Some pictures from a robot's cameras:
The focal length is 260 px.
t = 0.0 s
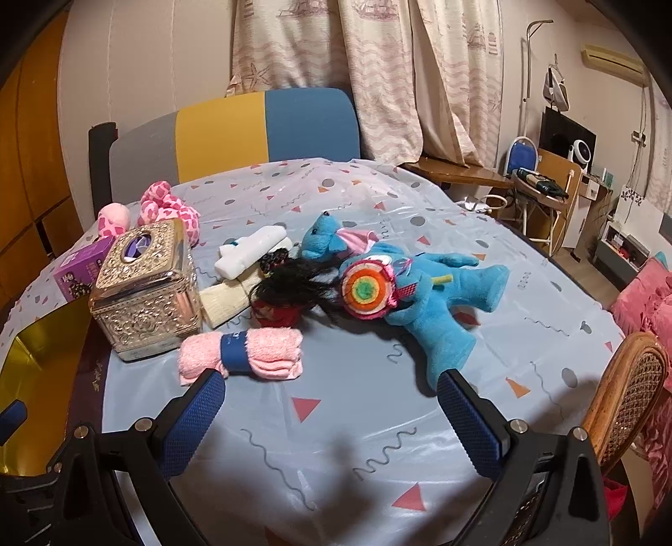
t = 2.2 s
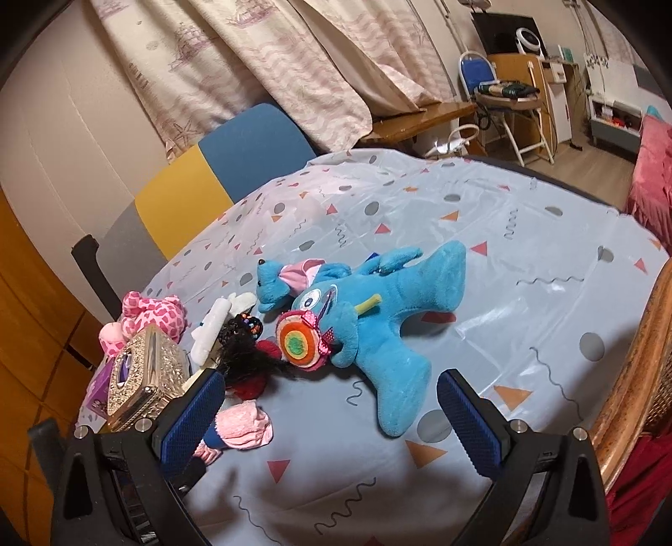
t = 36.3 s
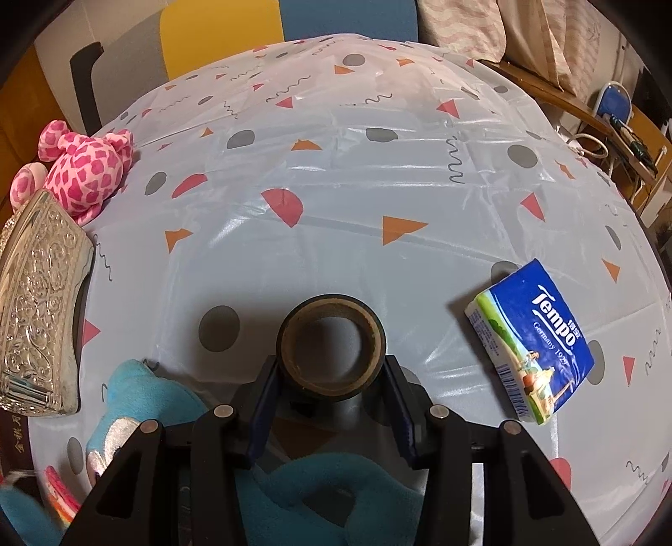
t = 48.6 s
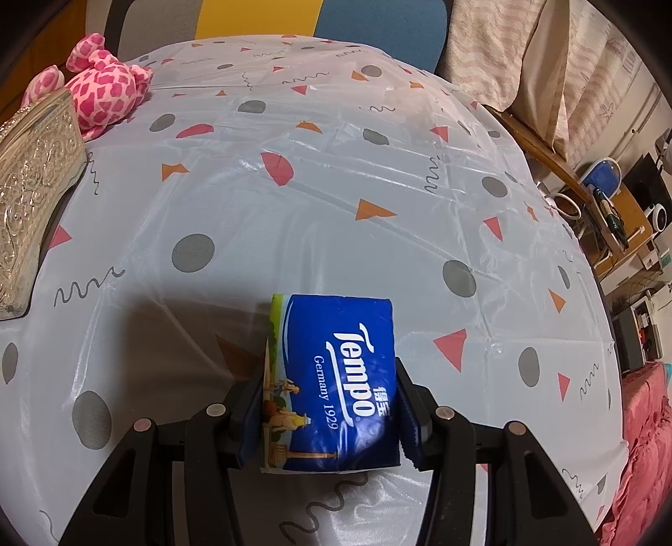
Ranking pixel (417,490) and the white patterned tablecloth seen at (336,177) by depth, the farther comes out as the white patterned tablecloth seen at (336,177).
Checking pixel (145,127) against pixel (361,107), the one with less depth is pixel (145,127).
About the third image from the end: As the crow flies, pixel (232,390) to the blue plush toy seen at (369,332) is 7.2 inches.
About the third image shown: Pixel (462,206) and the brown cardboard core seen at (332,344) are 5.3 inches apart.
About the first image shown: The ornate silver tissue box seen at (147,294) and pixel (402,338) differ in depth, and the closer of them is the ornate silver tissue box seen at (147,294).
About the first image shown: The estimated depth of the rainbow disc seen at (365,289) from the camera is 10.3 inches.
